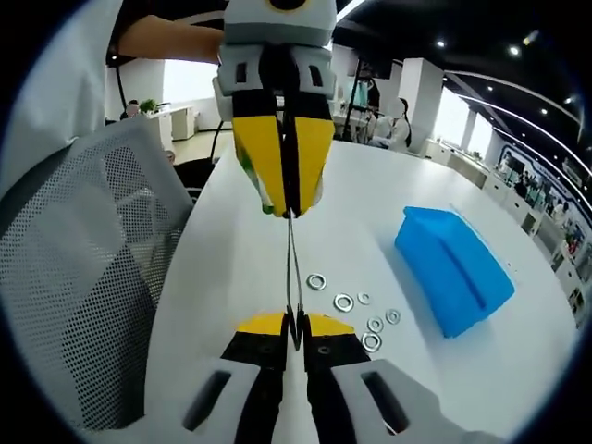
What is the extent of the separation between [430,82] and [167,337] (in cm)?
475.3

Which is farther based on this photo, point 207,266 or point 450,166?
point 450,166

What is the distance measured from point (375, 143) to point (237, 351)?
232.7 centimetres

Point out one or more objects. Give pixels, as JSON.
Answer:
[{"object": "thin steel tweezers", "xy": [292, 259]}]

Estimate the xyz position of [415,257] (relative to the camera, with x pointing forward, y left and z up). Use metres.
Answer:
(0.199, -0.138, -0.037)

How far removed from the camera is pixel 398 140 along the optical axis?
1.856 m

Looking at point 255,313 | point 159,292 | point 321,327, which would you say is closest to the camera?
point 321,327

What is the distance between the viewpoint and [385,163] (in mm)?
563

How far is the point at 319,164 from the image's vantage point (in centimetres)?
8.4

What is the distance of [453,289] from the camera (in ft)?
0.442

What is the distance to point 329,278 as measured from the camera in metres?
0.187

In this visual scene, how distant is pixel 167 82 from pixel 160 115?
1.866m

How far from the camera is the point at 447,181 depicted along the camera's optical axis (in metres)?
0.571

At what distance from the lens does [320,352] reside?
7.0 cm

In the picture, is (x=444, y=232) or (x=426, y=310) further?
(x=444, y=232)

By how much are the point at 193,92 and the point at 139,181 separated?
458.8 cm

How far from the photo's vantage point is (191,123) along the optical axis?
323.4 cm

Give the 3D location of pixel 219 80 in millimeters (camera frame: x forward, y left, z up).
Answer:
(79, 43, 79)
